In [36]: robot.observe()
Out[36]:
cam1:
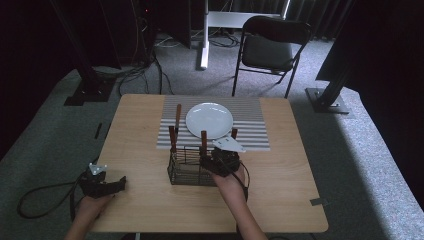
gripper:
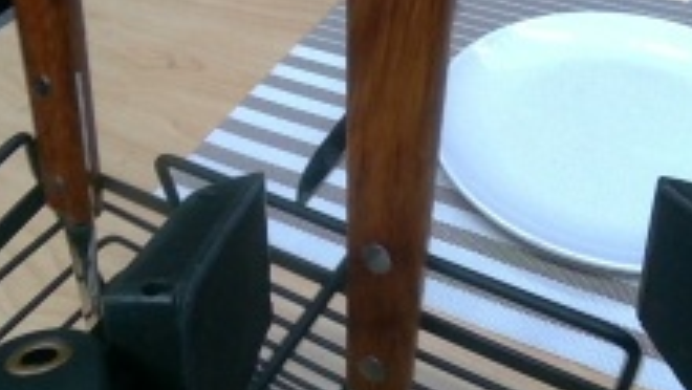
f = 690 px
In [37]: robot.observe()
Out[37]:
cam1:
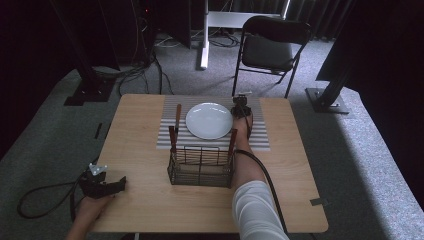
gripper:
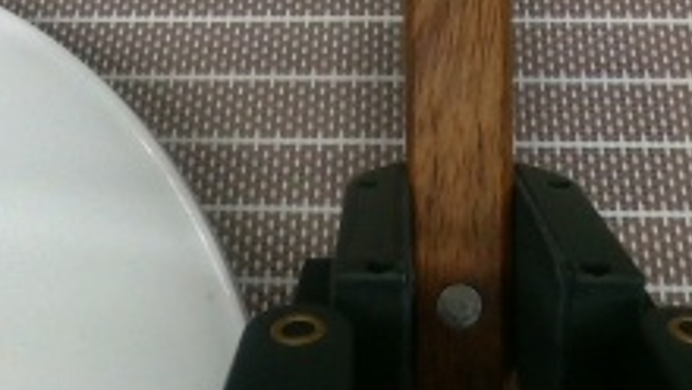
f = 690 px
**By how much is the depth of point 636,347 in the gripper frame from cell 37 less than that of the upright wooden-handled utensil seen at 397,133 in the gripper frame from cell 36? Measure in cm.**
4.1 cm

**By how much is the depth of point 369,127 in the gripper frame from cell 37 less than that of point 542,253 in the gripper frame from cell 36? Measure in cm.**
19.3 cm

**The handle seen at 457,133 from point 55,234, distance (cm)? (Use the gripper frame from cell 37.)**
6.7 cm

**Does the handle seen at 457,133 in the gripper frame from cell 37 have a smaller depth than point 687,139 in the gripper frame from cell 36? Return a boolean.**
true

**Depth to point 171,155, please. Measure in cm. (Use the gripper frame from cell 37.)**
12.5 cm

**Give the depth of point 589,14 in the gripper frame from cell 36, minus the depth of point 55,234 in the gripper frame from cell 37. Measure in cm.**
30.4 cm

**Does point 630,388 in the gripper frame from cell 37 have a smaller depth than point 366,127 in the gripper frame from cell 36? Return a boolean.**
true

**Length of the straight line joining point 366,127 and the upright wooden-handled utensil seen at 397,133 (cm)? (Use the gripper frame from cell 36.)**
0.5 cm

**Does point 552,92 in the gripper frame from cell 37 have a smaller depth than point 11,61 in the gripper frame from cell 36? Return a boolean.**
true

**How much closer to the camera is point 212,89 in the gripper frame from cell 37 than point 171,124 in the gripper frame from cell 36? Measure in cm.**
27.6 cm

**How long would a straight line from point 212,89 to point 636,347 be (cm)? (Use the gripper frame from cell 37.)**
8.8 cm

